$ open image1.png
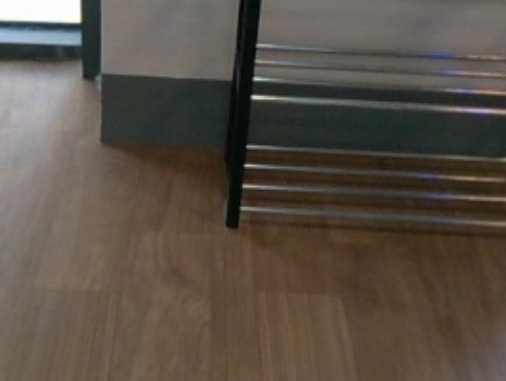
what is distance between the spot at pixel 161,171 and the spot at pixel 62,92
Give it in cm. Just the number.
33.9
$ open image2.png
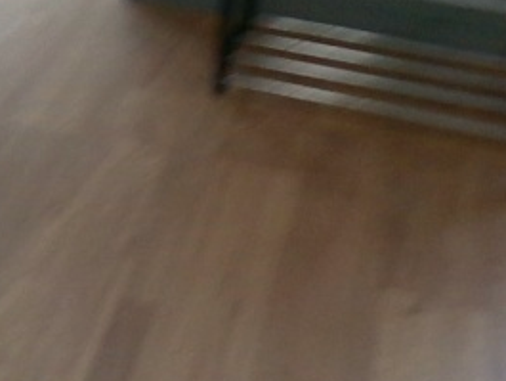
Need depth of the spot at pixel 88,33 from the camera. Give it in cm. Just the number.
112.5
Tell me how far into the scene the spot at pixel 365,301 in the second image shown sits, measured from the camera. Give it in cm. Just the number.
76.0
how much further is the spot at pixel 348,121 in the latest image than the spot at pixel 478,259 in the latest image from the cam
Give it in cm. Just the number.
17.0
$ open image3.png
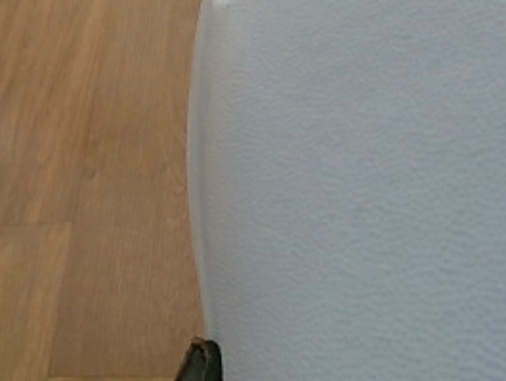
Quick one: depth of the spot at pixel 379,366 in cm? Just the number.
6.6
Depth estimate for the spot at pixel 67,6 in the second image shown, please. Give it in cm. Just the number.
118.5
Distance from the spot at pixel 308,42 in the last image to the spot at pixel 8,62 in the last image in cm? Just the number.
65.8
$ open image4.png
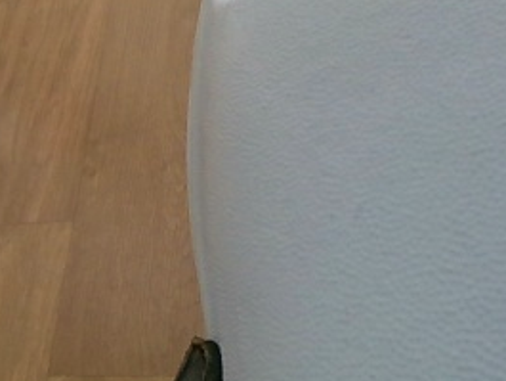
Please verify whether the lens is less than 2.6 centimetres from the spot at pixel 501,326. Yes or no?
no
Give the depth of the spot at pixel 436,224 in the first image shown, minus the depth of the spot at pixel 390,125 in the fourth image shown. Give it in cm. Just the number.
98.6
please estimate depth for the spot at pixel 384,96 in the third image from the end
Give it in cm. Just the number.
104.2
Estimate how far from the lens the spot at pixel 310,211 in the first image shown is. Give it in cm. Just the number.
102.8
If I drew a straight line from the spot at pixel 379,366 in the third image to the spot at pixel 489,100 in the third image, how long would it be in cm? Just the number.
2.4
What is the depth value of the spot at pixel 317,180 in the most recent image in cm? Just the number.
7.3
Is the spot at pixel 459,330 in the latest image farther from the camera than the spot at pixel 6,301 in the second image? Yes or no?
no
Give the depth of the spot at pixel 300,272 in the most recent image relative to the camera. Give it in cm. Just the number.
7.3
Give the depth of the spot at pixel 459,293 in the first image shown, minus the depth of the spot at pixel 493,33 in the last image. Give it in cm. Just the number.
87.1
